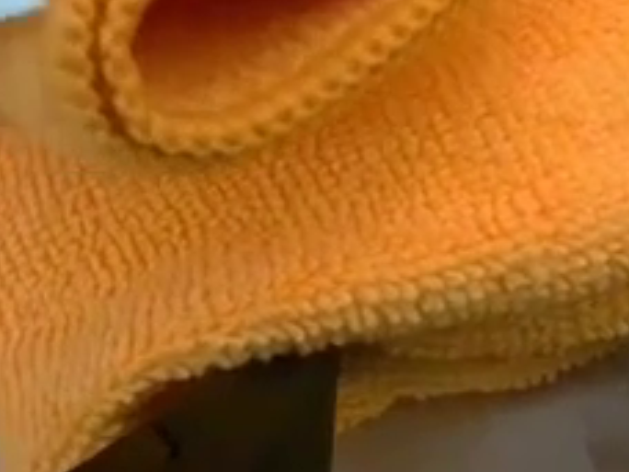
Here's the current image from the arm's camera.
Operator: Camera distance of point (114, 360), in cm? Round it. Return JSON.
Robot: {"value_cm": 9}
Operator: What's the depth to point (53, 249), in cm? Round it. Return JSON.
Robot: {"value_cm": 10}
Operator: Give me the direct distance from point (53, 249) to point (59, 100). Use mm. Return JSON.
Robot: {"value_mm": 31}
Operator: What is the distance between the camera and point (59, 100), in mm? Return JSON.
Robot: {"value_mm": 73}
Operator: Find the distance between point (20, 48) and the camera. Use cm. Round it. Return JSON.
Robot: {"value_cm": 7}
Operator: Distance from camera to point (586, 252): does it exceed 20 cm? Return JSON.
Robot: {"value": false}
